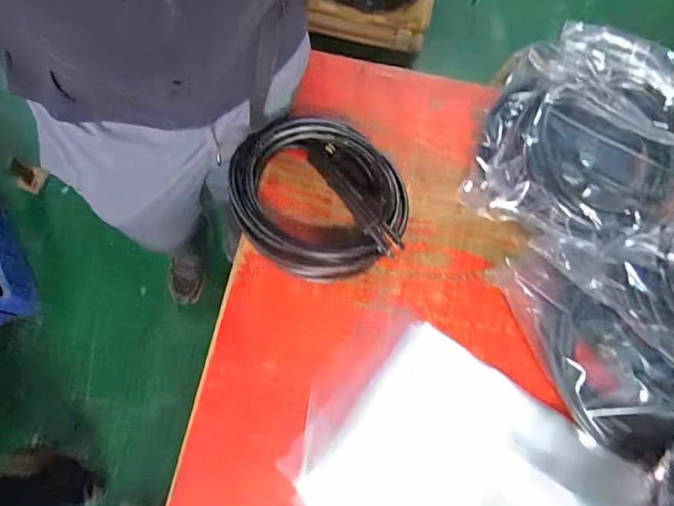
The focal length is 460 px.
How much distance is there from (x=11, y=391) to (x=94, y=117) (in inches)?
46.64

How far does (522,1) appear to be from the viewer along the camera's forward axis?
1.874 m

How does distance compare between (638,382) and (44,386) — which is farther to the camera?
(44,386)

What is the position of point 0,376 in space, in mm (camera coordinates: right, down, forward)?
(-1017, 374, 1341)

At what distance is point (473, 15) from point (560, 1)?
12.79 inches

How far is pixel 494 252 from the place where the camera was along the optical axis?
676 mm

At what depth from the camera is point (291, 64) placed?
0.620 metres

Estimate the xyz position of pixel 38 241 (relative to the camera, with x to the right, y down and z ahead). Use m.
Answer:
(-0.998, -0.037, 1.499)

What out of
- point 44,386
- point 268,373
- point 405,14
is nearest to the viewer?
point 268,373

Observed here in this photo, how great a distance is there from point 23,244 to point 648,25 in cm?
244.1

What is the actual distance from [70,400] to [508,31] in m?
2.081

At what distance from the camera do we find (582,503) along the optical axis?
550mm

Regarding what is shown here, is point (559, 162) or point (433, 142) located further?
point (433, 142)

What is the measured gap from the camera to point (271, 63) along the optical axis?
0.581m

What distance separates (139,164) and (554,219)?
22.06 inches

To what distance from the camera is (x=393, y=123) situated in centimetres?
76.4

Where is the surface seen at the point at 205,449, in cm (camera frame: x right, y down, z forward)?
(-16.6, 24.8, 56.9)

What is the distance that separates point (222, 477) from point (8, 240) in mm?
1254

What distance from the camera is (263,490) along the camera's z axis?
561 millimetres

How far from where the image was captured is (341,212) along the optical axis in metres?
0.687

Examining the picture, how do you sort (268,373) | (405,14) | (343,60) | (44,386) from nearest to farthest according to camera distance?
(268,373), (343,60), (44,386), (405,14)

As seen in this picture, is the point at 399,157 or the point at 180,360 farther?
the point at 180,360

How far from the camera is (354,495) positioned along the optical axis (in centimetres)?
56.9
